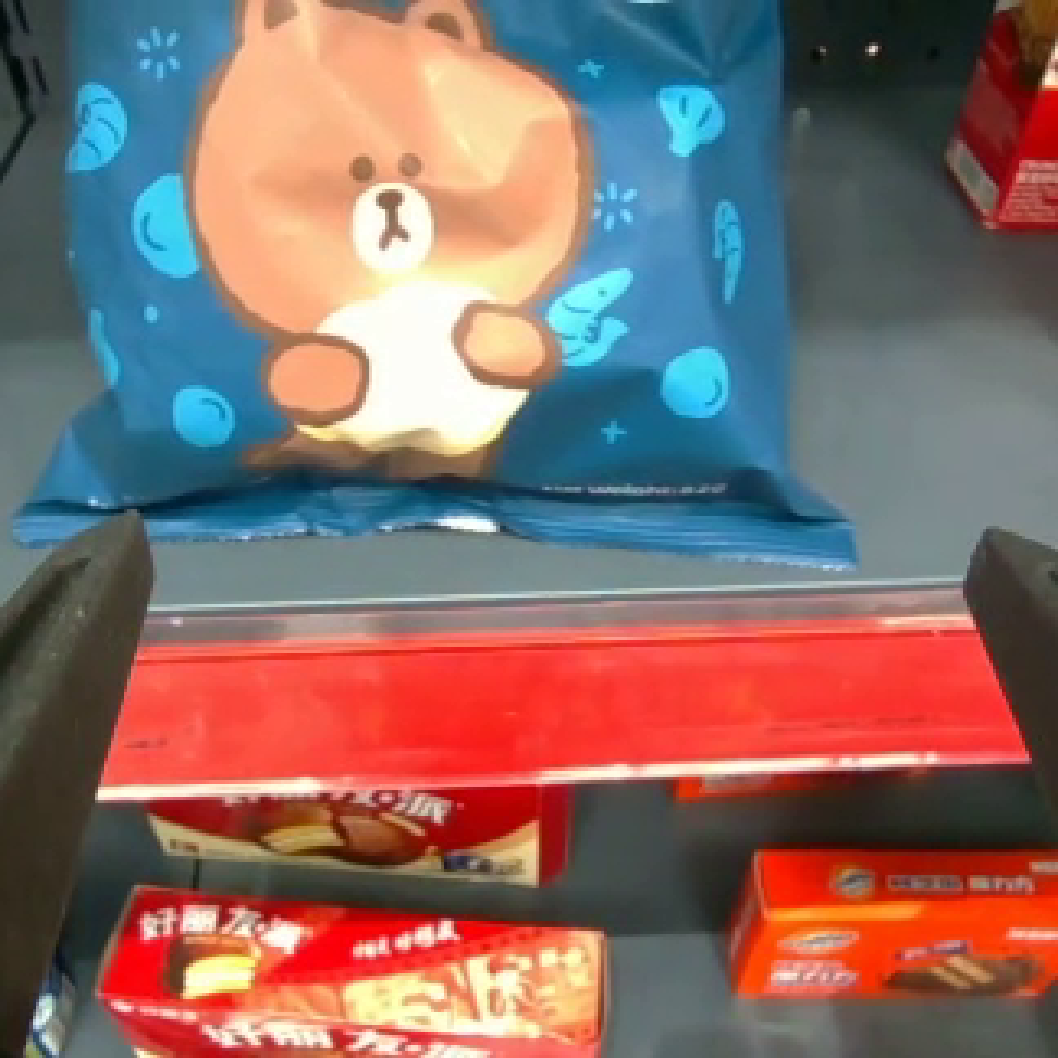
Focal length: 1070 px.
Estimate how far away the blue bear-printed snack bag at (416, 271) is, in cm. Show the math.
True size ≈ 16.8 cm
Edge pixels: (72, 260), (786, 283)
Apparent size = √((786 - 72)² + (283 - 260)²) = 714 px
Depth = focal length · true size / apparent size = 1070 · 16.8 / 714 = 25.2 cm
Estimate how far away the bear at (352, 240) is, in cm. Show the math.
True size ≈ 8.4 cm
Edge pixels: (197, 240), (582, 240)
Apparent size = 582 - 197 = 385 px
Depth = focal length · true size / apparent size = 1070 · 8.4 / 385 = 23.3 cm
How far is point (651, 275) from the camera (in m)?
0.238
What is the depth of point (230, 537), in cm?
27.5
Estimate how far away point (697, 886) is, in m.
0.655
